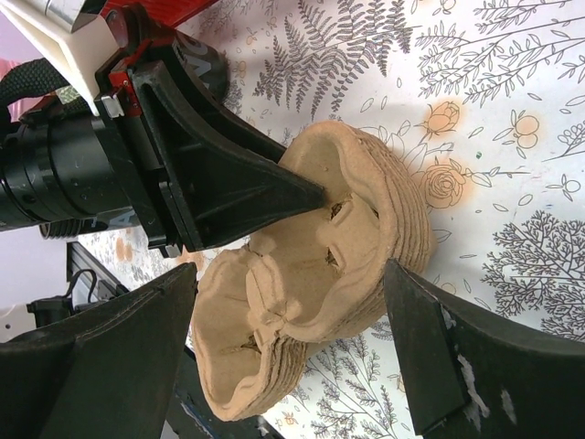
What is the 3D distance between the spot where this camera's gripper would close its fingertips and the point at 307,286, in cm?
7.4

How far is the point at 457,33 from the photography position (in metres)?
0.20

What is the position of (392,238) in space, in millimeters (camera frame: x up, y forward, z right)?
(-6, 149, 41)

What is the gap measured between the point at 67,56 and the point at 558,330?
24.8 centimetres

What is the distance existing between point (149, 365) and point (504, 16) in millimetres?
227

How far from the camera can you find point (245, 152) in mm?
191

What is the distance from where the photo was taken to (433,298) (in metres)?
0.10

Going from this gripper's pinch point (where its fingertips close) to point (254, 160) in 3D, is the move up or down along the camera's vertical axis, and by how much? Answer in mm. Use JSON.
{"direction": "up", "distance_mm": 52}

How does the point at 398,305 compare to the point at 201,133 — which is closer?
the point at 398,305

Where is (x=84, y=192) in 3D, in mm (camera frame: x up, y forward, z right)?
(16, 181, -106)

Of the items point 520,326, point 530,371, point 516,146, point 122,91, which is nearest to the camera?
point 530,371

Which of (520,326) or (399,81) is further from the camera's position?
(399,81)

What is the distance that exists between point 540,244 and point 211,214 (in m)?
0.17

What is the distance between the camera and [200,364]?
0.28m

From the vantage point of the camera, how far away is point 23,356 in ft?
0.18

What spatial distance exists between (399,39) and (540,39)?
8.0 centimetres

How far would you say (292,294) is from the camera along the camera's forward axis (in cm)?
21.4

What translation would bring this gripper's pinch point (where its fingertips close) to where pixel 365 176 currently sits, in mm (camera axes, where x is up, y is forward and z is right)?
(41, 13, 34)

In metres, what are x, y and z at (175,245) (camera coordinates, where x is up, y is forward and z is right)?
(-0.012, 0.193, -0.063)

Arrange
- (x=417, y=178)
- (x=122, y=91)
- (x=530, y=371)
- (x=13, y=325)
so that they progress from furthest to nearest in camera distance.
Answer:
(x=13, y=325)
(x=417, y=178)
(x=122, y=91)
(x=530, y=371)

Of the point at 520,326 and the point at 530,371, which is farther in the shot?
the point at 520,326

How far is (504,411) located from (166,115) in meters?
0.16

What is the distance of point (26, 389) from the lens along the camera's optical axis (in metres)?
0.06

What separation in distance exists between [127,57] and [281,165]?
0.10 m

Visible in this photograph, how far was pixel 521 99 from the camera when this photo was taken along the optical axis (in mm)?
181

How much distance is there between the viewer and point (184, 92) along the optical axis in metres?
0.19

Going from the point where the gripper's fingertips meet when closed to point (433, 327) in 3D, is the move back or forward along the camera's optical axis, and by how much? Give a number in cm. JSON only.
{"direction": "back", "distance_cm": 5.4}
